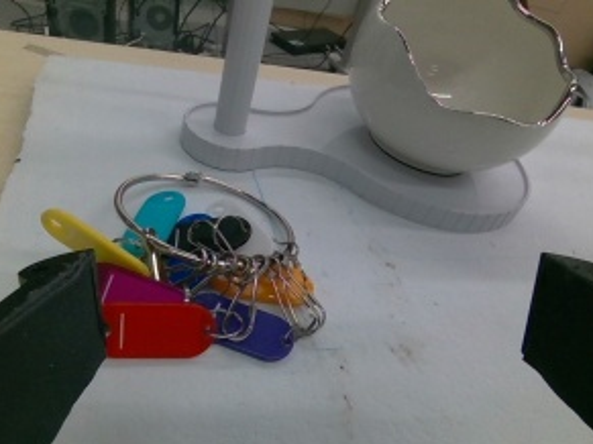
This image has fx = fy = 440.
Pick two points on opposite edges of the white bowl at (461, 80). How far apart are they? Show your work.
Actual span ≈ 13.1 cm
Edges: (351, 87), (575, 87)
Span in the image = 575 − 351 = 224 px
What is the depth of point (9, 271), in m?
0.184
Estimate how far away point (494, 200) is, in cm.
29.2
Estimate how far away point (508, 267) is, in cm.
26.4
